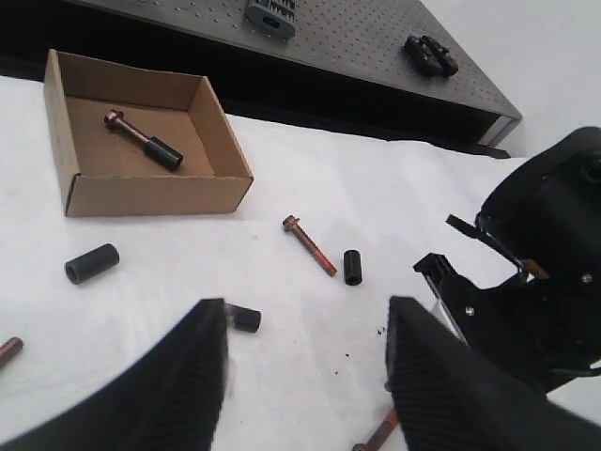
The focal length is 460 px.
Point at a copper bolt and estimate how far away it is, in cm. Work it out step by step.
Location: (291, 223)
Edges: (285, 218), (335, 268)
Size in pixels = sqrt((335 - 285)^2 + (268 - 218)^2) = 71 px
True size: about 7.1 cm
Distance = focal length * true size / size in pixels = 460 * 7.1 / 71 = 46.0 cm
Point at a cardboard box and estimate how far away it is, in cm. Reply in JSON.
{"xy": [107, 178], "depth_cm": 34.2}
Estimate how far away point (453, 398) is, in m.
0.075
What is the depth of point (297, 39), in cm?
64.6
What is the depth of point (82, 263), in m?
0.326
